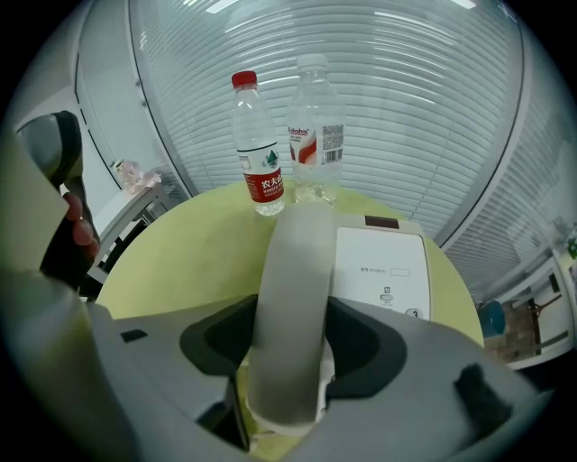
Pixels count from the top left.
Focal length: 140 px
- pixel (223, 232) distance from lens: 25 cm
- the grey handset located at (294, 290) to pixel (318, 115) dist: 17 cm
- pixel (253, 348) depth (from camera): 8 cm
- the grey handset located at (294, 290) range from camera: 9 cm
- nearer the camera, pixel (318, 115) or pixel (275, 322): pixel (275, 322)
